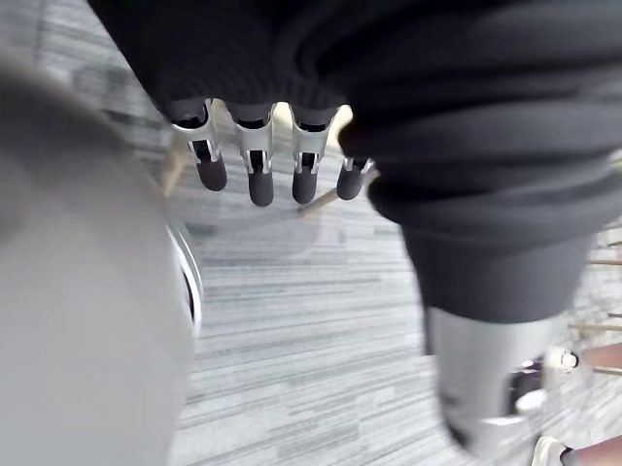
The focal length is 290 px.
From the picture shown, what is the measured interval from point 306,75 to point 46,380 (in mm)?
128

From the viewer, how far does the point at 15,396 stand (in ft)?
0.300

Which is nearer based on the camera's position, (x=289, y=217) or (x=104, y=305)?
(x=104, y=305)

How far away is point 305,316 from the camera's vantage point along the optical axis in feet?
2.160

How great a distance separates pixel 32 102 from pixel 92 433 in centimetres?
13.8

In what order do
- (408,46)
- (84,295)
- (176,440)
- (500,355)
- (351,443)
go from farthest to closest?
(351,443) → (176,440) → (84,295) → (500,355) → (408,46)

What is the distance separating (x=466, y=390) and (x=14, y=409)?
0.464ft

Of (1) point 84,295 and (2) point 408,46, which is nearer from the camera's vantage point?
(2) point 408,46

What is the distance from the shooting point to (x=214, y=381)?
54.9 centimetres

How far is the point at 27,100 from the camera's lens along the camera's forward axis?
0.122m

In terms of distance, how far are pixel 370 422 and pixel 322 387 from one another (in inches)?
6.35

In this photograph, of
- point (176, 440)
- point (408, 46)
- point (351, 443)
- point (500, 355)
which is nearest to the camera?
point (408, 46)

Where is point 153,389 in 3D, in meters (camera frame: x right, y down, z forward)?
(-0.080, 0.072, 0.143)

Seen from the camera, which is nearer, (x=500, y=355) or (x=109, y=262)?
(x=500, y=355)

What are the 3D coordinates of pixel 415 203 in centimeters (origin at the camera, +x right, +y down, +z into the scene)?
(2.0, -0.8, 6.0)

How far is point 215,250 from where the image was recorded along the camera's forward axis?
1.929ft

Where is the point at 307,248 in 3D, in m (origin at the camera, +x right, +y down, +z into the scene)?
(-0.026, 0.014, 0.689)

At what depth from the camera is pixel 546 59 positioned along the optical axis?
0.138ft

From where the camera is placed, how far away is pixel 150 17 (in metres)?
0.061

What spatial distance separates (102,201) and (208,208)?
48.0 centimetres

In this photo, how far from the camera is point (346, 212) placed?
2.493 feet

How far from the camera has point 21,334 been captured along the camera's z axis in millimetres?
96

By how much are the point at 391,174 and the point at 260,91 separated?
1.62 inches
